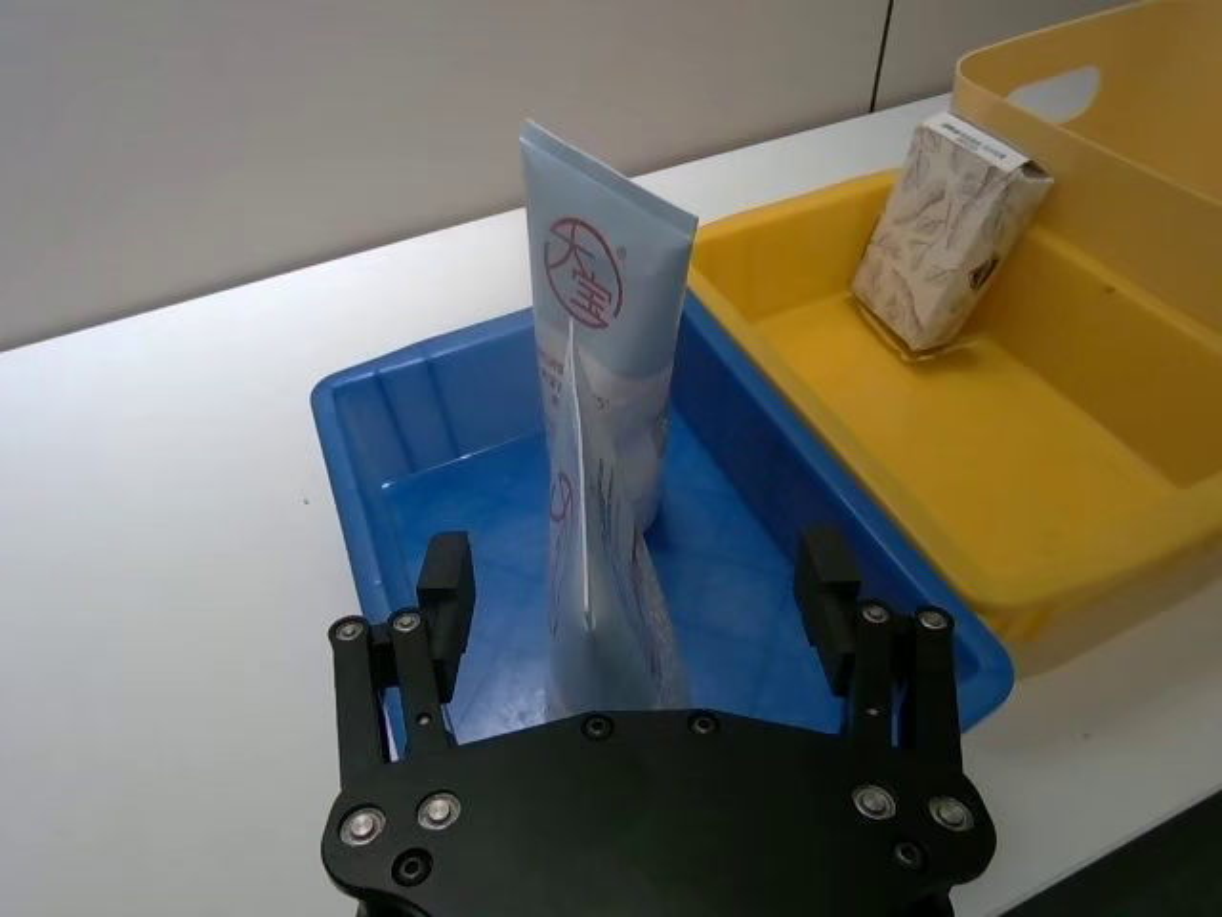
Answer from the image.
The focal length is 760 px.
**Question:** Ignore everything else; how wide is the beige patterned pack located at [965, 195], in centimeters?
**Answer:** 7.0

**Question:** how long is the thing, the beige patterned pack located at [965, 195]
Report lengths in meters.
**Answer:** 0.108

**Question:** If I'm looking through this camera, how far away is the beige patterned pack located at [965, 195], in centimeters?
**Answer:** 36.9

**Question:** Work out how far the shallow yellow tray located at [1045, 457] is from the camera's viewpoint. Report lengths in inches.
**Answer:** 14.6

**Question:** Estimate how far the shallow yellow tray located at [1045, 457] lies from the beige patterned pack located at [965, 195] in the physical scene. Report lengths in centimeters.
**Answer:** 13.6

